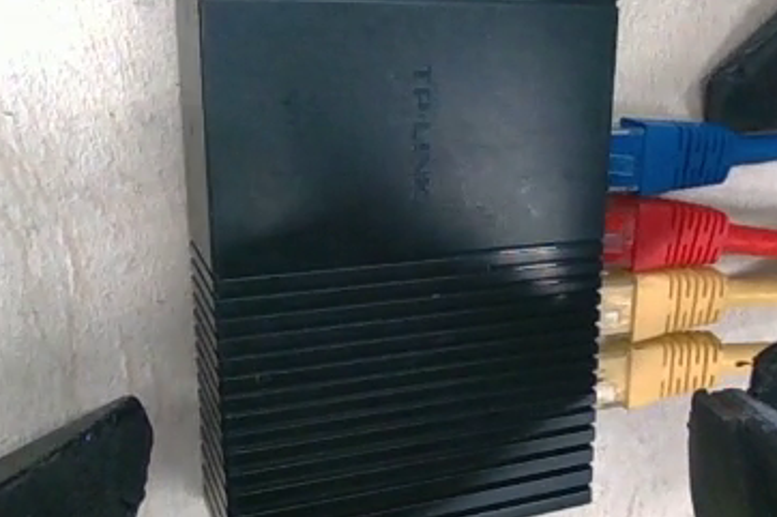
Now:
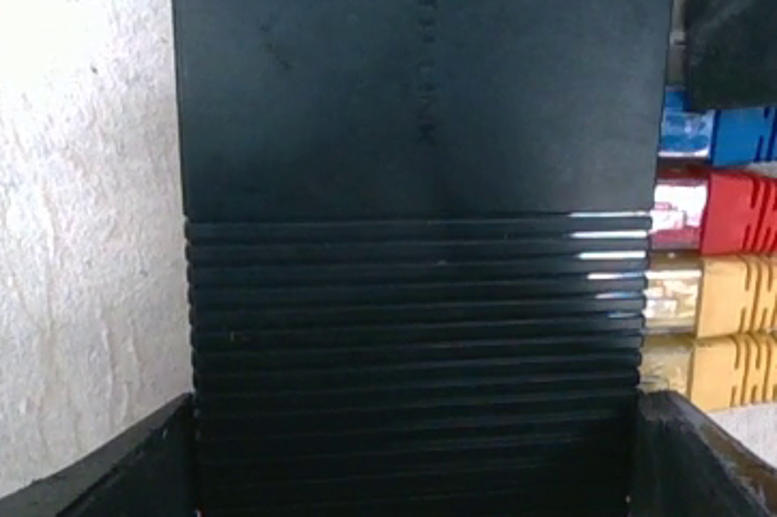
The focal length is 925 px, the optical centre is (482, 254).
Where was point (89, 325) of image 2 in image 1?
[108, 355]
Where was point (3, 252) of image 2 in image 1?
[24, 292]
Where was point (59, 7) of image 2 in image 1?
[77, 57]
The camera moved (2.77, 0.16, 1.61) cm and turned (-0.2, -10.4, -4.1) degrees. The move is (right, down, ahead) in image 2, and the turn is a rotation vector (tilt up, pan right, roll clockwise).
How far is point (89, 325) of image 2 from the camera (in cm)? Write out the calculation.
Match in image 1: (108, 355)
Lens distortion: small
Corrected for the turn = (108, 355) rotated by (0.2, 10.4, 4.1) degrees = (286, 327)
Disparity in x = 286 - 89 = 197 px
Pixels from centre = 286 - 482 = -196 px
Depth = (focal length * move right - pixels from centre * move ahead) / disparity = (925 * 2.77 - (-196) * 1.61) / 197 = (2562.25 - (-315.56)) / 197 = 2877.81 / 197 = 14.6 cm
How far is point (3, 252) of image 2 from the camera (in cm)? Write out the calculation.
Match in image 1: (24, 292)
Lens distortion: small
Corrected for the turn = (24, 292) rotated by (0.2, 10.4, 4.1) degrees = (216, 261)
Disparity in x = 216 - 3 = 213 px
Pixels from centre = 216 - 482 = -266 px
Depth = (focal length * move right - pixels from centre * move ahead) / disparity = (925 * 2.77 - (-266) * 1.61) / 213 = (2562.25 - (-428.26)) / 213 = 2990.51 / 213 = 14.0 cm
